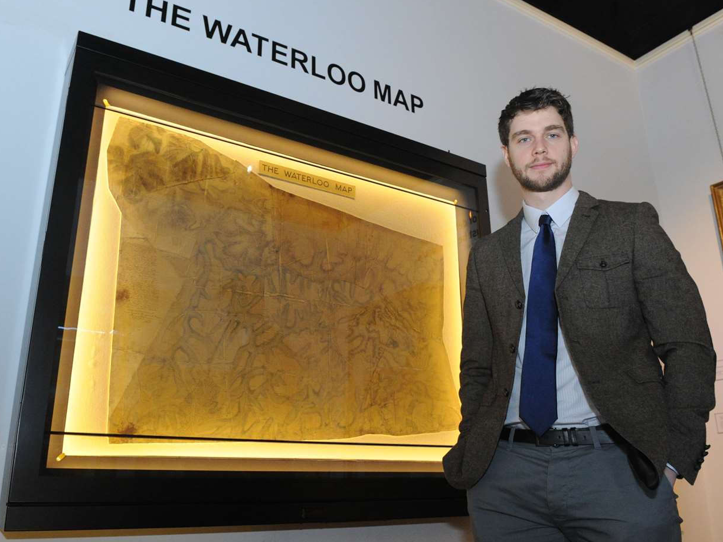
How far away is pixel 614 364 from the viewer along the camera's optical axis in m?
1.81

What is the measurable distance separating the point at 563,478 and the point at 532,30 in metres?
3.06

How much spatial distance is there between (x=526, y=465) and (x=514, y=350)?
32cm

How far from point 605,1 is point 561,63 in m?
0.44

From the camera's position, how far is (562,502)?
1.75m

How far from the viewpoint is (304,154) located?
2701 millimetres

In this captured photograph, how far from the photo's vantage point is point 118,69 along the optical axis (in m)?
2.27

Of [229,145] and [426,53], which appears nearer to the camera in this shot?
[229,145]

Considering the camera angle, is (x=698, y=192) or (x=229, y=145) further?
(x=698, y=192)

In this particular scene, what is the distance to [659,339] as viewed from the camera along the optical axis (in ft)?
5.96

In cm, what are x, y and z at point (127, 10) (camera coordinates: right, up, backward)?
(-88, 97, -247)

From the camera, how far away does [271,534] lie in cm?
226

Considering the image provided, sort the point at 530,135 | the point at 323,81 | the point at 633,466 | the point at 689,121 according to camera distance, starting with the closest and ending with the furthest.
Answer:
1. the point at 633,466
2. the point at 530,135
3. the point at 323,81
4. the point at 689,121

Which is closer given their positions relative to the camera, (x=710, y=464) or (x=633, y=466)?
(x=633, y=466)

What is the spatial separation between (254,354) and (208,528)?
572mm

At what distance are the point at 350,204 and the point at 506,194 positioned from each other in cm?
103

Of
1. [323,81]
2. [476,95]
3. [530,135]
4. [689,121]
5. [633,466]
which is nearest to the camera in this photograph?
[633,466]

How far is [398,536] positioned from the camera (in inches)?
100

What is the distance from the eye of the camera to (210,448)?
2.14m

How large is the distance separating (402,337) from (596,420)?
41.0 inches

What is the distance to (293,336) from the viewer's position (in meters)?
2.44

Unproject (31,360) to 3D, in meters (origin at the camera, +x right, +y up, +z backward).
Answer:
(-0.93, -0.25, -1.86)

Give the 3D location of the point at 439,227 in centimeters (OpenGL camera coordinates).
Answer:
(35, 19, -304)
